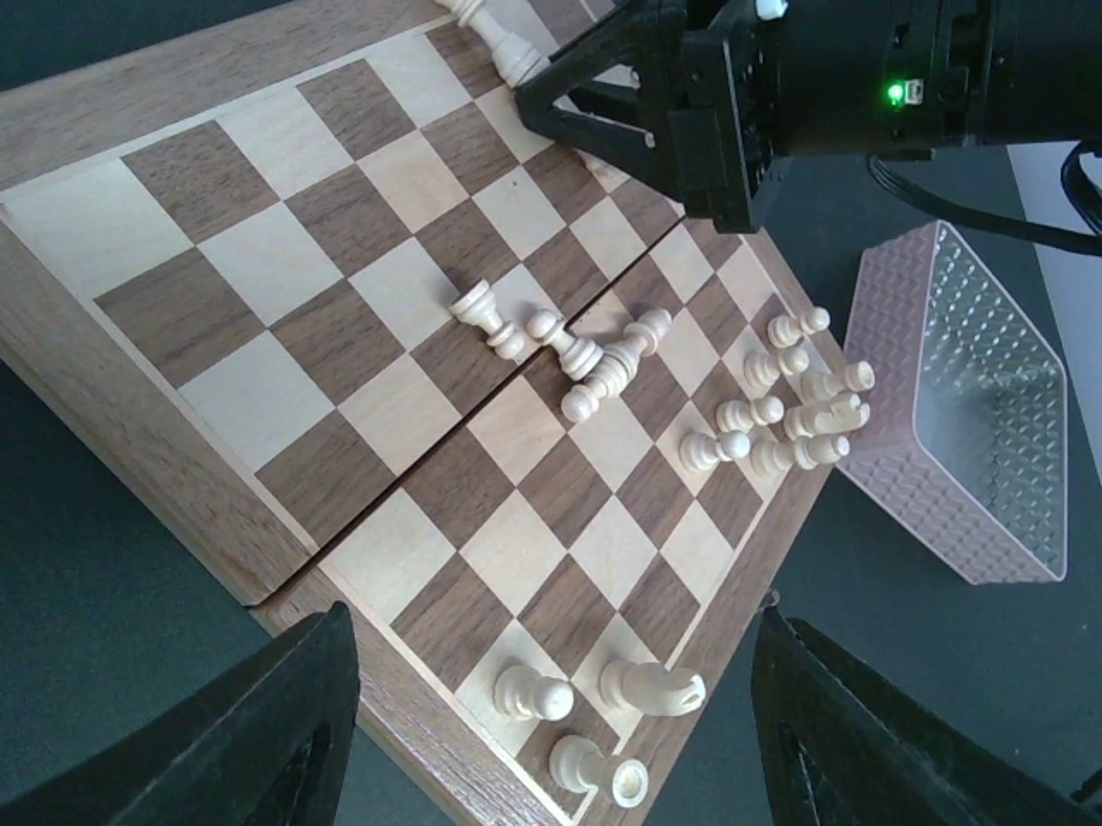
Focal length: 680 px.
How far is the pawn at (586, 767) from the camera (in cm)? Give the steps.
Actual span ≈ 3.2 cm
Opposite edges: (552, 755), (647, 790)
Span in pixels = √((647 - 552)² + (790 - 755)²) = 101 px
Depth = focal length · actual span / span in pixels = 680 · 3.2 / 101 = 21.5 cm
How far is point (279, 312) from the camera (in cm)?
19.9
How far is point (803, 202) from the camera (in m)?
0.420
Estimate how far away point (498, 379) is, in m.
0.236
